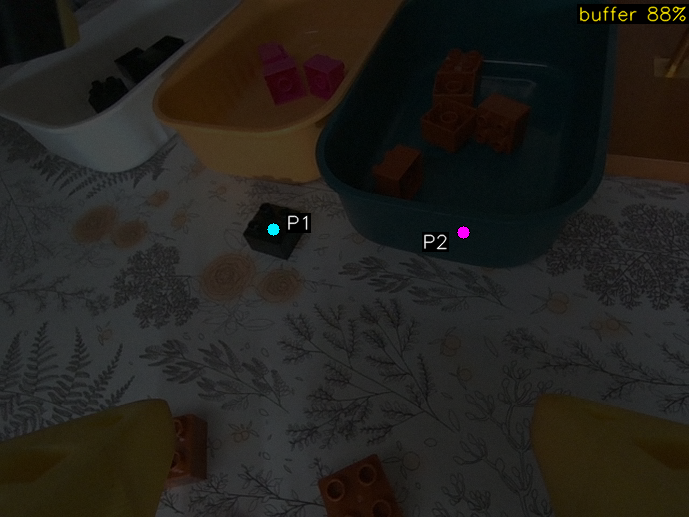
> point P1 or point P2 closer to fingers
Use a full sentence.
When point P1 and point P2 are compared by distance to the fingertips, the closer is point P2.
